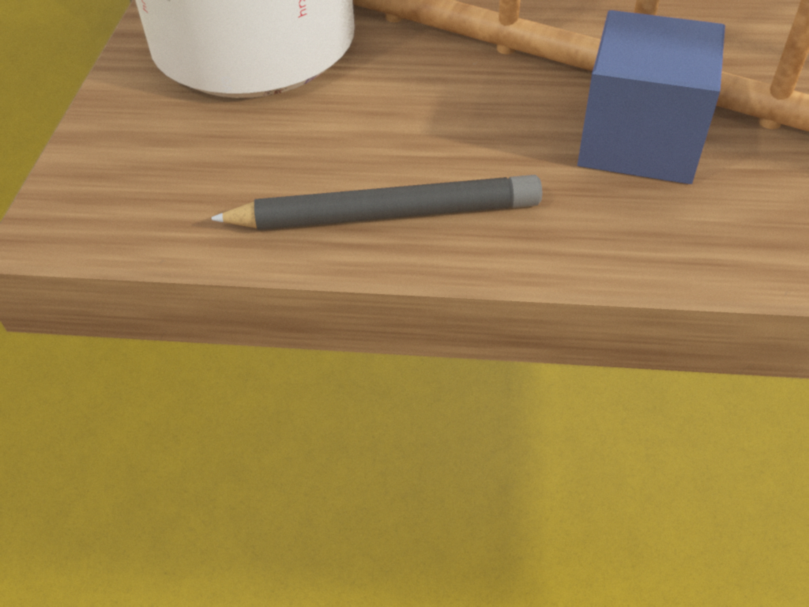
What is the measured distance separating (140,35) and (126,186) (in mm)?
85

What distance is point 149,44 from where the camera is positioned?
279 millimetres

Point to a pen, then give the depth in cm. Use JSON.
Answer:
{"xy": [386, 203], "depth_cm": 23.3}

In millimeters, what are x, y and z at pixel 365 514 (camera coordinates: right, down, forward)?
(-51, 272, 1087)

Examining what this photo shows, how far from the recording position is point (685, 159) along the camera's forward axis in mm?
239

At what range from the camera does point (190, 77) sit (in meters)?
0.27

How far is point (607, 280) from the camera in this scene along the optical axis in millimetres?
222

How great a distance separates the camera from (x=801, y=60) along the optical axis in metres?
0.24

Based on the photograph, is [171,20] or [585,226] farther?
[171,20]

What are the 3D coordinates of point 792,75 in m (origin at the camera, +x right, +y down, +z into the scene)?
(0.114, -0.067, 0.247)

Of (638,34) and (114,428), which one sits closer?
(638,34)

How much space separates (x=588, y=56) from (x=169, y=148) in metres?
0.14

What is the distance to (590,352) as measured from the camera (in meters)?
0.23

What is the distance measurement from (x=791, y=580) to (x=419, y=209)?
975 millimetres

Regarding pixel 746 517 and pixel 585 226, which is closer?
pixel 585 226

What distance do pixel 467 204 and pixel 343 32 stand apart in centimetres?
8.6

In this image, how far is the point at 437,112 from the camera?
0.892ft

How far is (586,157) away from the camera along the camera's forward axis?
0.814 ft
